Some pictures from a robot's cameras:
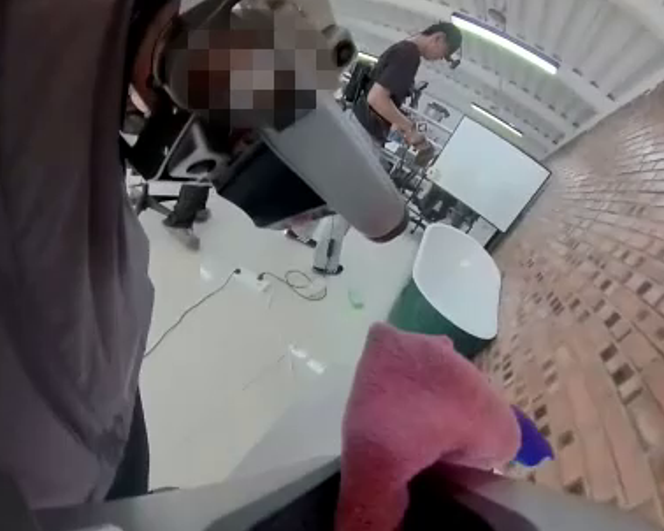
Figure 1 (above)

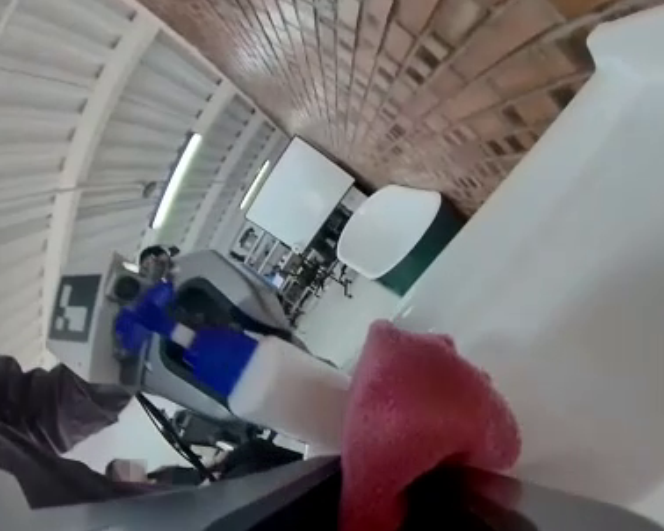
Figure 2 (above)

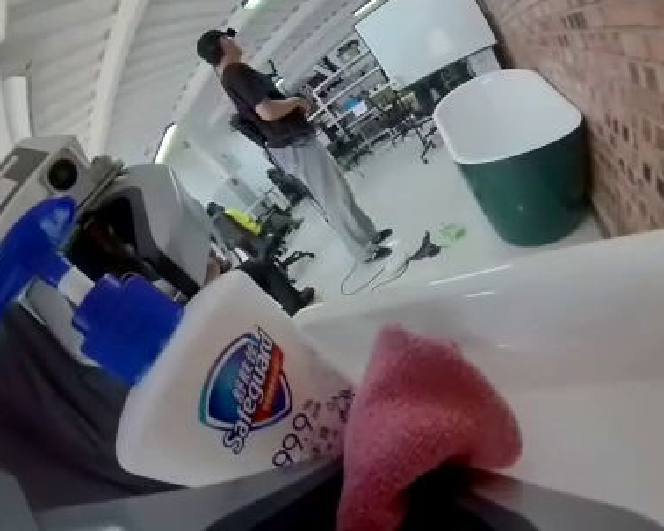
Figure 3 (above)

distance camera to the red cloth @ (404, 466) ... 6.2 cm
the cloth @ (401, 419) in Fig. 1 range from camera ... 7.3 cm
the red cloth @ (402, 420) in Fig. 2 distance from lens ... 7.1 cm
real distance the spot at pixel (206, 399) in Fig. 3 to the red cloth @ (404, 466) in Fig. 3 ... 6.0 cm
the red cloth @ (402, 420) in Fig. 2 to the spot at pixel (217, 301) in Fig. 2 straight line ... 13.0 cm
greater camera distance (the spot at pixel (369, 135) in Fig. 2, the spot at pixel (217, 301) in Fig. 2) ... the spot at pixel (369, 135) in Fig. 2
